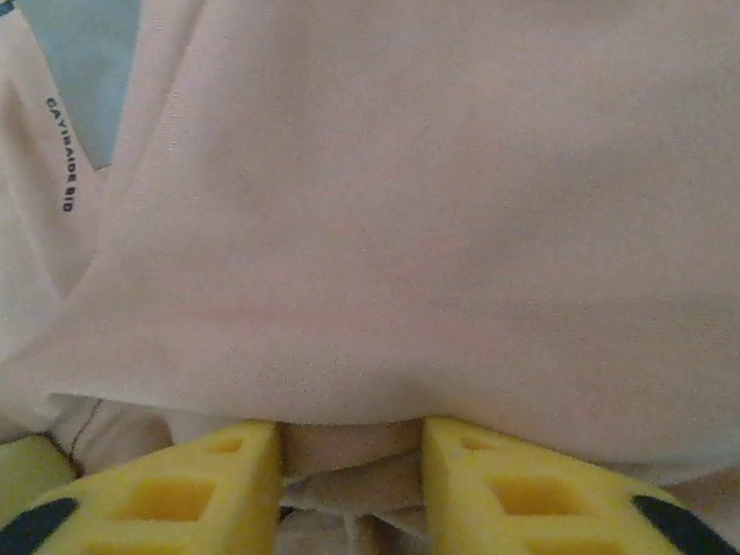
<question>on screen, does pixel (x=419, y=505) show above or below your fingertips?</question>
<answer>Below</answer>
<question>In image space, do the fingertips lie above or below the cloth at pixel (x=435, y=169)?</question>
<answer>Below</answer>
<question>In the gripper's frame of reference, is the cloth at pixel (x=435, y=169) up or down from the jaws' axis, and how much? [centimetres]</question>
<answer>Up 4.3 centimetres</answer>
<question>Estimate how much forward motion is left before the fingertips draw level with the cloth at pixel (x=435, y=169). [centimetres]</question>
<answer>2.2 centimetres</answer>
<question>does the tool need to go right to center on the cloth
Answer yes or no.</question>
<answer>Yes</answer>
